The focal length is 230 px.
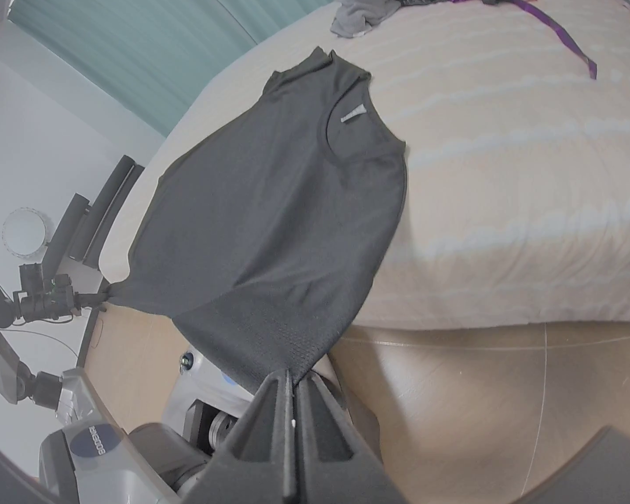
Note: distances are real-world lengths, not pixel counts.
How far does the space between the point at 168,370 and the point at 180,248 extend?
0.913 metres

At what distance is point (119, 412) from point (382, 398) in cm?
157.1

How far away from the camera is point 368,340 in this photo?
530mm

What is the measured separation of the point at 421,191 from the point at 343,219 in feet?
0.214

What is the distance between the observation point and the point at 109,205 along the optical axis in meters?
1.701

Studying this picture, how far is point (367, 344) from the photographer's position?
1.728 feet

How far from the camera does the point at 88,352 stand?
1.545 metres

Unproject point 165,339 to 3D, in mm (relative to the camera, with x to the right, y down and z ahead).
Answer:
(-763, 453, 978)

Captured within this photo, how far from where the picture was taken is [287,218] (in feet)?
0.667

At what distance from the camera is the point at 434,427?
1.204 ft

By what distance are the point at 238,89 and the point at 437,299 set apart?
2.556 ft

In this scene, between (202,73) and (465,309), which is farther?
(202,73)

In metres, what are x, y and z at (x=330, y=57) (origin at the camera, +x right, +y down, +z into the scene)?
(0.037, -0.353, 0.342)

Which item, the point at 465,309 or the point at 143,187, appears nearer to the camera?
the point at 465,309

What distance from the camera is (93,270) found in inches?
68.80

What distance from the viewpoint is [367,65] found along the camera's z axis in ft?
0.960

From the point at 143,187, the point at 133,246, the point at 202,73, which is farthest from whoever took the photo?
the point at 202,73

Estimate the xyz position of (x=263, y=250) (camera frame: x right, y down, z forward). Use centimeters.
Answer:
(-4.6, -0.1, 20.4)

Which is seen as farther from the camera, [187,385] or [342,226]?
[187,385]

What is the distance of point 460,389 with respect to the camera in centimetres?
38.1

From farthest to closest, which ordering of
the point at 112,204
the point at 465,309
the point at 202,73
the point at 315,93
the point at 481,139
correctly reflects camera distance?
the point at 112,204 → the point at 202,73 → the point at 315,93 → the point at 465,309 → the point at 481,139

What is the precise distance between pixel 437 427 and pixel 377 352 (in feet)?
0.692

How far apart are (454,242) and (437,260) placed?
0.77 inches
